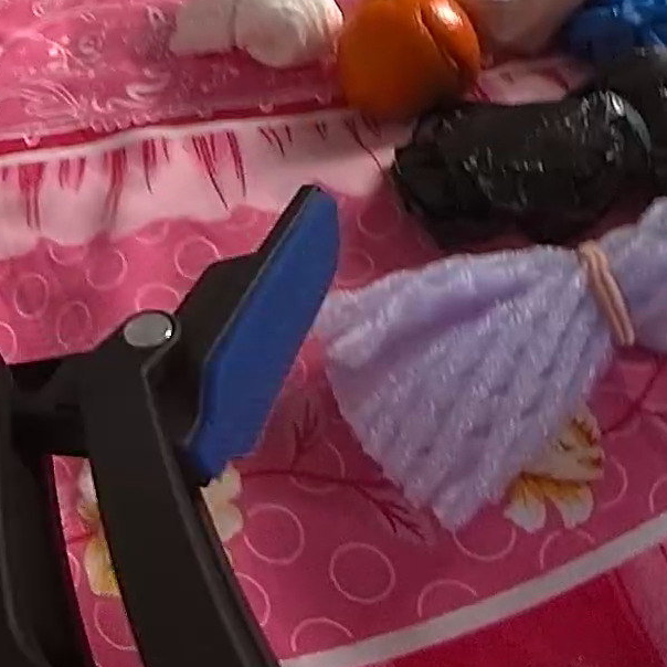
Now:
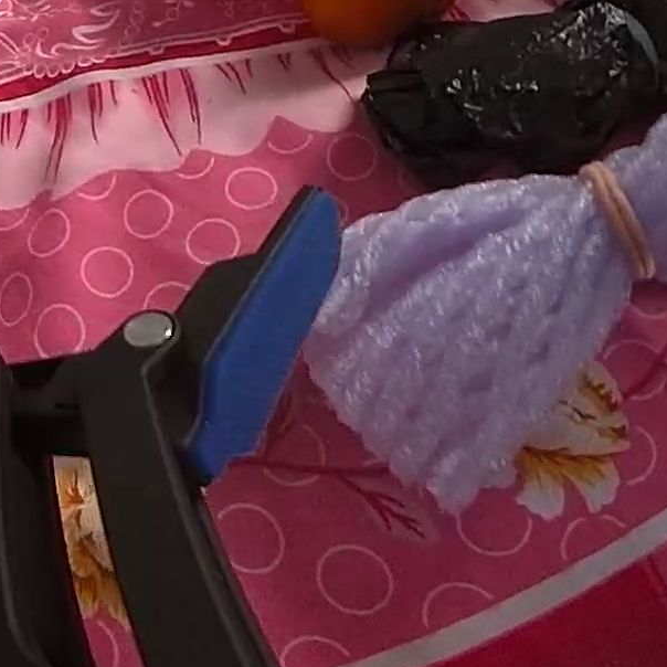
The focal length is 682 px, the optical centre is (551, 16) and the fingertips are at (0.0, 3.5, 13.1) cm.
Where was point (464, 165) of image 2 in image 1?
[477, 230]
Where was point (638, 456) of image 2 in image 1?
[611, 484]
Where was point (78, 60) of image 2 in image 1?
[133, 116]
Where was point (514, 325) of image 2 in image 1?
[512, 384]
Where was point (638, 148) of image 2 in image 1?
[630, 232]
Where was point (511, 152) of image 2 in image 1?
[518, 221]
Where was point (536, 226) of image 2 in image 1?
[536, 301]
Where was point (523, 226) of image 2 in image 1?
[526, 299]
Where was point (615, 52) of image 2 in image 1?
[613, 138]
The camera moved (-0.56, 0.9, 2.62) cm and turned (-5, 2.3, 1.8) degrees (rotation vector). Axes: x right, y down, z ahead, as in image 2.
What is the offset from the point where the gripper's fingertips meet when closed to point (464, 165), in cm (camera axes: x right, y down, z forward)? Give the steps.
Match in image 1: (477, 230)
Lens distortion: small
Without the rotation = (477, 230) rotated by (5, -2.3, -1.8) degrees = (457, 170)
Parallax in x = 457 − 464 = -7 px, too small to triangulate
Estimated depth ≈ 16.7 cm
Right of the camera = (x − centre x) × depth / focal length = (464 − 551) × 16.7 / 682 = -2.1 cm
Down from the camera = (y − centre y) × depth / focal length = (165 − 16) × 16.7 / 682 = 3.6 cm
Offset = (right, down, depth) − fingertips = (-2.1, 3.6, 16.7) − (0.0, 3.5, 13.1) = (-2.1, 0.1, 3.6) cm
Between the fingers? no
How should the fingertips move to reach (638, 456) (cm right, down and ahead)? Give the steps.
Match in image 1: (611, 484)
Lens distortion: too large to triangulate
Estimated depth ≈ 11.8 cm
Right of the camera ≈ 1.8 cm
Down from the camera ≈ 9.0 cm
Offset = (right, down, depth) − fingertips = (1.8, 9.0, 11.8) − (0.0, 3.5, 13.1) = (1.8, 5.5, -1.3) cm
Between the fingers? no
